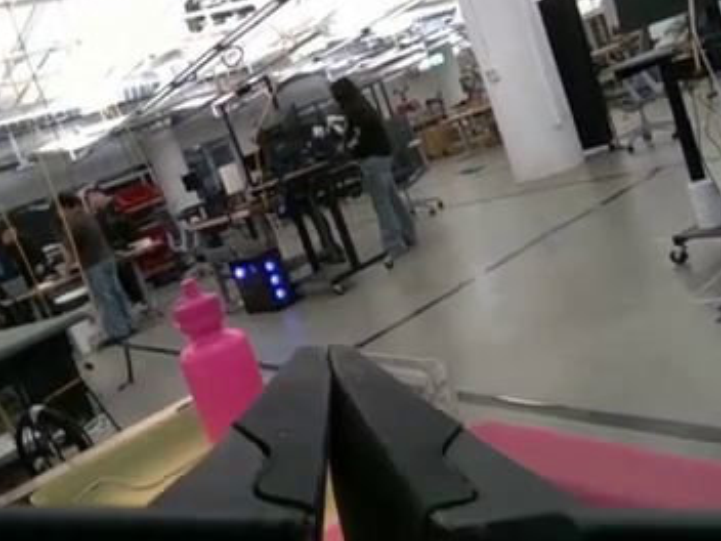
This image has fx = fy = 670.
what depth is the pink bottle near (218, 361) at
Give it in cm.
around 62.1 centimeters
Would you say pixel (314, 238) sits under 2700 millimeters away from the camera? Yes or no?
no
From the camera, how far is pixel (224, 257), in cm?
around 572.5 centimeters
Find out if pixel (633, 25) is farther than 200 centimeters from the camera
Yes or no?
yes
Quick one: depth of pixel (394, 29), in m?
around 6.273 meters
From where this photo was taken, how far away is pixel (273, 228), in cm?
around 575.8 centimeters
